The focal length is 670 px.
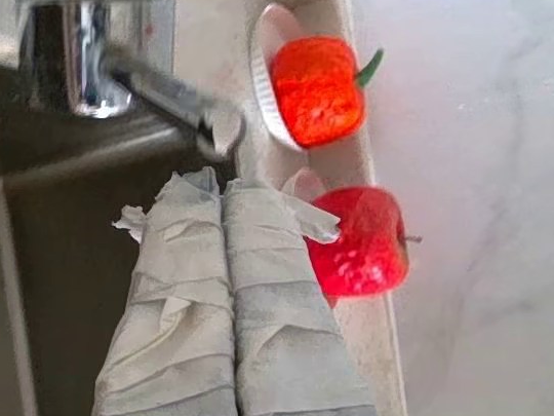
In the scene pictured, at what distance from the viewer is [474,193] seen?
0.53 metres

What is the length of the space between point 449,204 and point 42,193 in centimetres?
31.3

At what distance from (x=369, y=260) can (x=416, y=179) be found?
0.11 metres

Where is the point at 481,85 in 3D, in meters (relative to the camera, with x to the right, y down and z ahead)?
(0.148, -0.090, 0.531)

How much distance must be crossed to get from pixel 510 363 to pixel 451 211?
0.12m

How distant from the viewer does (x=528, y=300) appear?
0.52 metres

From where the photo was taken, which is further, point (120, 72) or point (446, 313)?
point (446, 313)

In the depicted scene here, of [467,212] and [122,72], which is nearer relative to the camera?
[122,72]

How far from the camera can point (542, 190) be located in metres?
0.52

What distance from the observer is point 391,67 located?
0.55 m

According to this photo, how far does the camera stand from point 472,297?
532mm

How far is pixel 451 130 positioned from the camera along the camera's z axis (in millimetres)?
537

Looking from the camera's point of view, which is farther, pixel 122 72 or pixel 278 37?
pixel 278 37

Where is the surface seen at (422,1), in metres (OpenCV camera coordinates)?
(0.108, -0.158, 0.546)

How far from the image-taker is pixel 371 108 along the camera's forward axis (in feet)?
1.83

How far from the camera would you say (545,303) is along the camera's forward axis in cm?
51.6

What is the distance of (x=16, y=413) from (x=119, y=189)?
0.19m

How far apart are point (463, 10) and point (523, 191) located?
142mm

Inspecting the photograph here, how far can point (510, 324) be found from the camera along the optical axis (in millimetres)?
523

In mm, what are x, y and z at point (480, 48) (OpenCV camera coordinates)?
(147, -117, 532)

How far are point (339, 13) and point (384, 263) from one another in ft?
0.69
